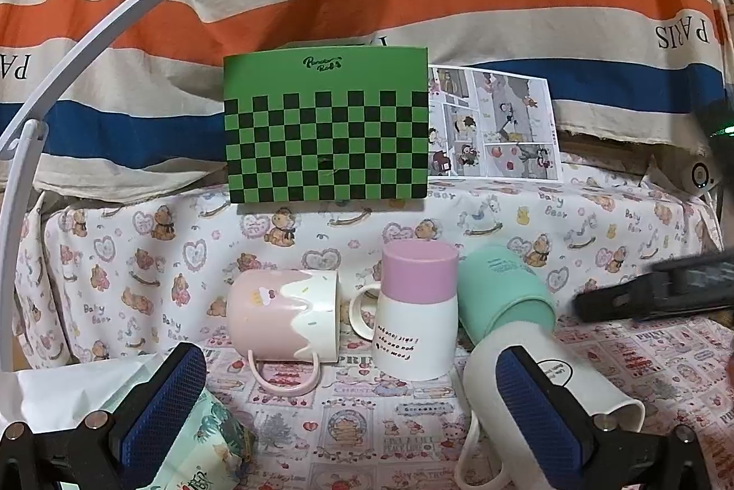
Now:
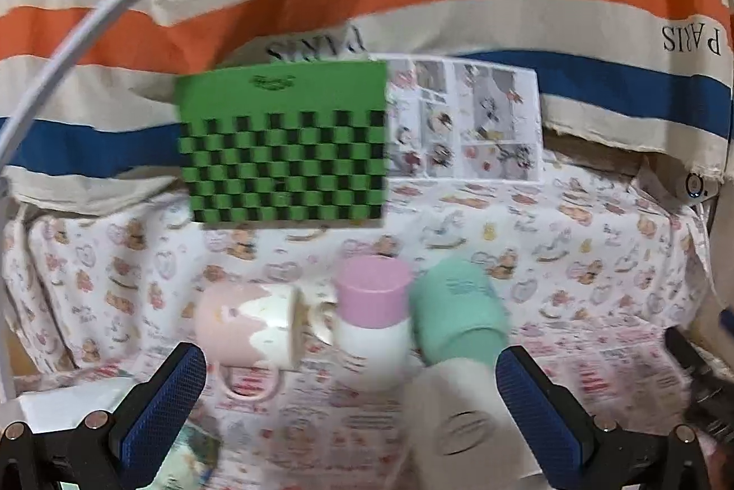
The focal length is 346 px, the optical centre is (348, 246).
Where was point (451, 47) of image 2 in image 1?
[468, 57]
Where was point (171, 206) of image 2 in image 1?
[205, 194]
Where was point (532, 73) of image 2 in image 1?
[544, 80]
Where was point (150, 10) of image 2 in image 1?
[193, 5]
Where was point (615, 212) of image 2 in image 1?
[633, 199]
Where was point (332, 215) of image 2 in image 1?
[377, 194]
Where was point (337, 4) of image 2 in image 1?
[366, 15]
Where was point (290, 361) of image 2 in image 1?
[334, 348]
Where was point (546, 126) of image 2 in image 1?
[560, 129]
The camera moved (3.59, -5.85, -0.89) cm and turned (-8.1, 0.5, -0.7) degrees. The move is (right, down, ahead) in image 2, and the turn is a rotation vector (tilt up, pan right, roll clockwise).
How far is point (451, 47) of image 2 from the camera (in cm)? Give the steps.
In image 1: (468, 57)
Lens distortion: too large to triangulate
Estimated depth ≈ 36.9 cm
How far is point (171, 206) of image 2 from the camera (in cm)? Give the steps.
In image 1: (205, 194)
Lens distortion: too large to triangulate
Estimated depth ≈ 32.2 cm
